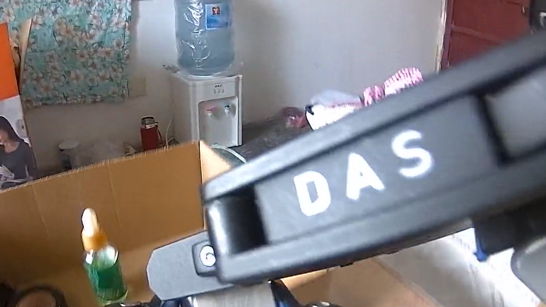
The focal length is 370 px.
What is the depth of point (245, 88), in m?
1.972
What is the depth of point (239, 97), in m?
1.705
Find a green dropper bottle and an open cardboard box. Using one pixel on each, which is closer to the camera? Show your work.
Green dropper bottle: pixel (103, 264), depth ≈ 32.3 cm
Open cardboard box: pixel (140, 186), depth ≈ 39.4 cm
Comparison: 32.3 < 39.4
Closer: green dropper bottle
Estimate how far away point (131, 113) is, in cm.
175.8
